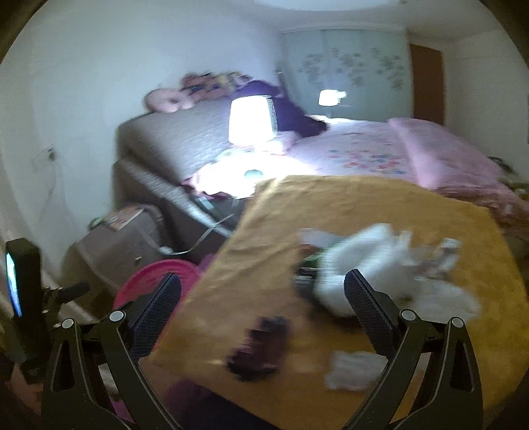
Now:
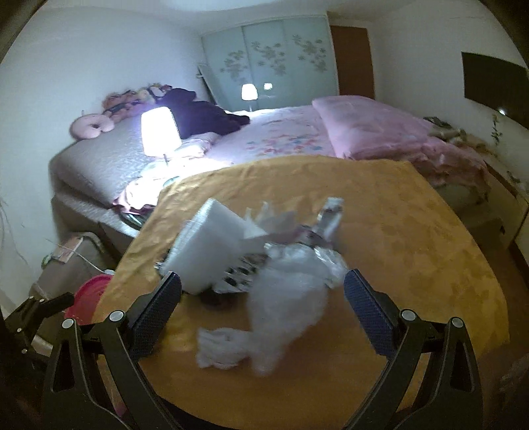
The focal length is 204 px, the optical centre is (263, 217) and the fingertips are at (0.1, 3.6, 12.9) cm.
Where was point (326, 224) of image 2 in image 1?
[444, 261]
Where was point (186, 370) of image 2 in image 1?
[306, 390]
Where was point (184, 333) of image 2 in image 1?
[311, 353]
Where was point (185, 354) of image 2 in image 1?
[311, 374]
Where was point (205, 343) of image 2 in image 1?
[344, 366]
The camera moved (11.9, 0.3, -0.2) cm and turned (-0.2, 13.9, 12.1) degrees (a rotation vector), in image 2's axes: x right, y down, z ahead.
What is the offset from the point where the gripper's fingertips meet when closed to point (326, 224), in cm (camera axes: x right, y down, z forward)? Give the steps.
In image 1: (444, 261)
Lens distortion: too large to triangulate
Estimated depth ≈ 24.7 cm
Right of the camera ≈ 8.0 cm
Down from the camera ≈ 0.8 cm
From the fingertips = (right, down, depth) - fingertips = (8.0, 0.8, 24.7) - (0.1, 3.6, 12.9) = (7.9, -2.8, 11.8) cm
Between the fingers? no
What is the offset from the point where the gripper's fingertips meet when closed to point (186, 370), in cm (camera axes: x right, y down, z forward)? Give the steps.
In image 1: (306, 390)
Lens distortion: too large to triangulate
Estimated depth ≈ 14.9 cm
Right of the camera ≈ -7.6 cm
Down from the camera ≈ 15.2 cm
From the fingertips = (right, down, depth) - fingertips = (-7.6, 15.2, 14.9) - (0.1, 3.6, 12.9) = (-7.7, 11.6, 2.0) cm
Between the fingers? no
